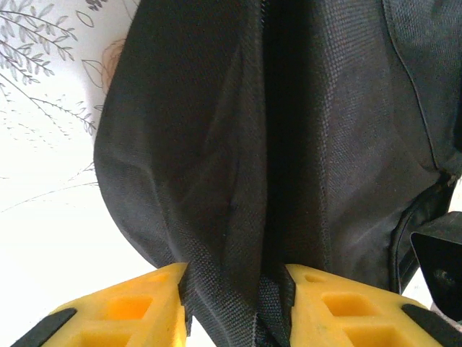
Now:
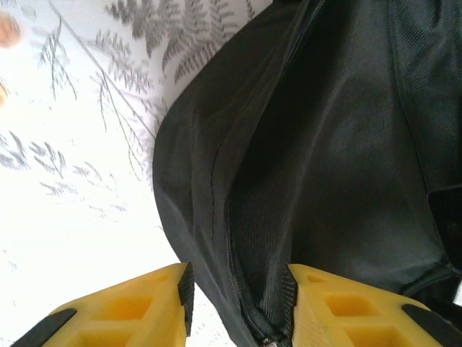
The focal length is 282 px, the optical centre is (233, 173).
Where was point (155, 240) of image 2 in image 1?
[38, 218]
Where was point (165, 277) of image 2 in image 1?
on the gripper
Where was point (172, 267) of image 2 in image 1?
on the gripper
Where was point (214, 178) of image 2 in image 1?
moved
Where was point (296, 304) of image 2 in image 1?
on the gripper
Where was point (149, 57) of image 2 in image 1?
out of view
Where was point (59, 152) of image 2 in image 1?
out of view
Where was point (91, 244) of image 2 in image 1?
out of view
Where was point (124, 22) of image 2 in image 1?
out of view
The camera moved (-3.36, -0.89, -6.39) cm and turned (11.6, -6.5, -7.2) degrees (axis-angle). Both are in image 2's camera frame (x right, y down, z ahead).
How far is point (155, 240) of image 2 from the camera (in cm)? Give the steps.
Same point in image 1: (38, 218)
Lens distortion: small
Corrected for the turn = (38, 218) rotated by (-11.6, 6.5, 7.2) degrees = (67, 251)
Shift in x = 67 - 155 = -88 px
Pixels from centre = 67 - 233 = -166 px
Depth = (focal length * move right - pixels from centre * move ahead) / shift = (282 * (-3.36) - (-166) * (-6.39)) / (-88) = (-947.52 - 1060.74) / (-88) = -2008.26 / (-88) = 22.8 cm
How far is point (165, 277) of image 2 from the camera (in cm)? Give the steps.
Same point in image 1: it moves with the camera, so can't triangulate
Depth ~ 8.0 cm
